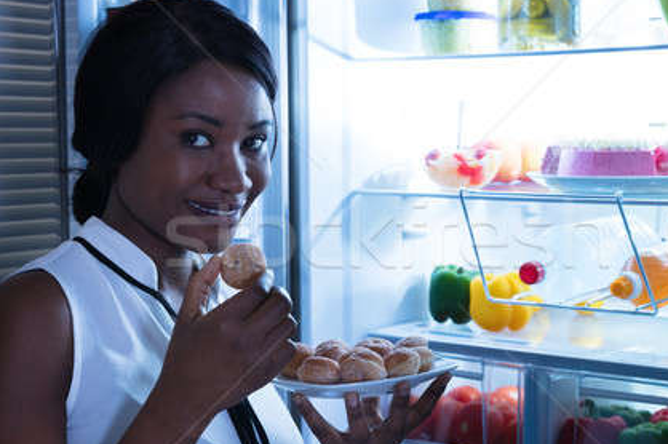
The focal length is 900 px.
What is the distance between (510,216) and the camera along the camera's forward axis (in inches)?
86.7

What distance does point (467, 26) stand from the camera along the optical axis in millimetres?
1972

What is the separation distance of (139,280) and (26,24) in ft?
2.03

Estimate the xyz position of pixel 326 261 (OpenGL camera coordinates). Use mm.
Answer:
(-16, -88, -2023)

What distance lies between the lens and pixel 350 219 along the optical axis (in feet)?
6.90

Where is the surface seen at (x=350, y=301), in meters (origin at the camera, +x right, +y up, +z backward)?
(0.04, -0.18, -2.08)

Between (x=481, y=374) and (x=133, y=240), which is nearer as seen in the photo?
(x=133, y=240)

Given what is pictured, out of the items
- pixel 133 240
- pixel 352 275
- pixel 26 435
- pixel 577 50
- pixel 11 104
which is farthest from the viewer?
pixel 352 275

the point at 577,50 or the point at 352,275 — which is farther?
the point at 352,275

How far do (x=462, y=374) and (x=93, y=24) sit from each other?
1089 millimetres

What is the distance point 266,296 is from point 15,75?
0.78 m

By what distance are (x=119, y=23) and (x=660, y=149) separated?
1093 mm

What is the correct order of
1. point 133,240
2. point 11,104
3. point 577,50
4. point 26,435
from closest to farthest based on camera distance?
1. point 26,435
2. point 133,240
3. point 11,104
4. point 577,50

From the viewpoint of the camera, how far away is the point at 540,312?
2.07m

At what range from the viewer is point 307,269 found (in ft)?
6.44

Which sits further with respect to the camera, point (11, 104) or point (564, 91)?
point (564, 91)

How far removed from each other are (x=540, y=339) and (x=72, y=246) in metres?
1.27

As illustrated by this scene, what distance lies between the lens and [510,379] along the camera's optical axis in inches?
76.8

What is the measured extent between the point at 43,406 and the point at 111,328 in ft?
0.41

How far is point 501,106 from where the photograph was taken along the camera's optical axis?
2.22m

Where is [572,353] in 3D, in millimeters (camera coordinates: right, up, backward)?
(490, -271, -1824)

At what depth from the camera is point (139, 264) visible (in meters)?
1.09

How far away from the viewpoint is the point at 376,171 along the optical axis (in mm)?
2170
